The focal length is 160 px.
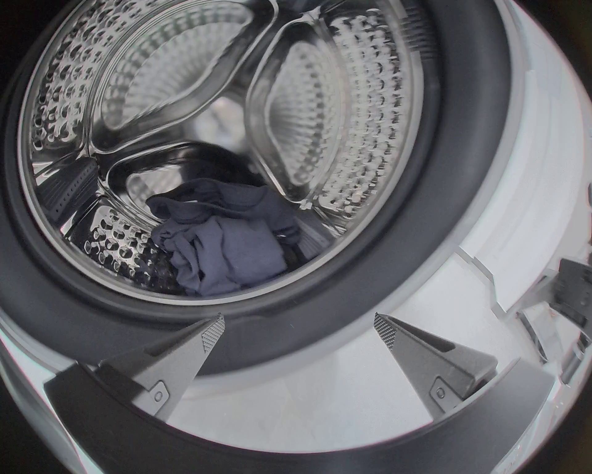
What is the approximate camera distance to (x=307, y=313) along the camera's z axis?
0.142 meters

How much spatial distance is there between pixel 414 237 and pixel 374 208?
4.9cm

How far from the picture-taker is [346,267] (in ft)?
0.506

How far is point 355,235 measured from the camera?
0.163 m

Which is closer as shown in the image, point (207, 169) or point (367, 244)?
point (367, 244)

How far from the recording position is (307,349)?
119 millimetres

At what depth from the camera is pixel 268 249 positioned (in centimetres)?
19.3

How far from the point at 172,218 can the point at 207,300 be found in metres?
0.121

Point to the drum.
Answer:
[308,111]

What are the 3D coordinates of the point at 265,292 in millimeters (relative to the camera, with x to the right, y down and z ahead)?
(-34, 60, 166)

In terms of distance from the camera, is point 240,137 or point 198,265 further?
point 240,137

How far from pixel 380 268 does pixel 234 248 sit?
0.155 m

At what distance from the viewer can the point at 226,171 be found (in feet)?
0.770

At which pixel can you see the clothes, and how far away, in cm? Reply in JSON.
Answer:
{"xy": [222, 247], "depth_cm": 17.3}

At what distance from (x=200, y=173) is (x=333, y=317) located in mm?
272

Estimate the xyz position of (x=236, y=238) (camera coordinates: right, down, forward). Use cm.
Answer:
(-7.2, 0.2, 18.1)

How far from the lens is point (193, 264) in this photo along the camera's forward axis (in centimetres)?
15.8

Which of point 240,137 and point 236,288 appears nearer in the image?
point 236,288

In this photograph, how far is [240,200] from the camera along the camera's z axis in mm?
209
